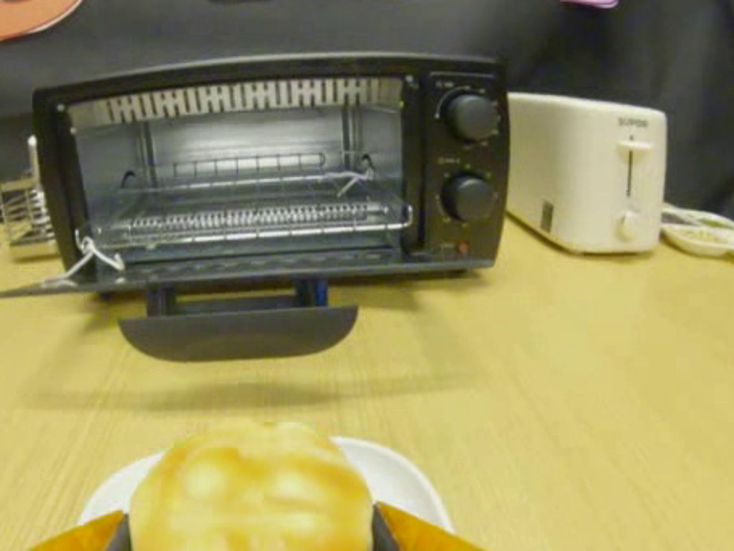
Q1. Find which of pixel (x=477, y=414) and the open toaster oven at (x=269, y=169) lies farther from the camera.
A) pixel (x=477, y=414)
B) the open toaster oven at (x=269, y=169)
A1. B

Q2. Find which of pixel (x=303, y=468) and pixel (x=250, y=316) lies farther from the camera.
A) pixel (x=250, y=316)
B) pixel (x=303, y=468)
A2. A

Q3. Find which of pixel (x=680, y=226) and pixel (x=585, y=405) lies farther from the camera.
A) pixel (x=680, y=226)
B) pixel (x=585, y=405)
A3. A

Q4. Find which of pixel (x=395, y=543) and pixel (x=193, y=158) lies farther from the camera.
A) pixel (x=395, y=543)
B) pixel (x=193, y=158)
A4. B

Q5. What is the Euclidean distance between pixel (x=303, y=468) and the open toaster oven at (x=269, y=169)?
A) 52 mm
B) 224 mm
C) 108 mm
D) 465 mm
A5. D

Q6. Estimate the true distance between pixel (x=193, y=158) and pixel (x=395, y=543).
A) 2339 mm
B) 494 mm
C) 1075 mm
D) 227 mm
A6. B

Q7. Please determine how far apart pixel (x=680, y=226) and pixel (x=477, y=414) are.
A) 1942 mm
B) 949 mm
C) 463 mm
A7. C

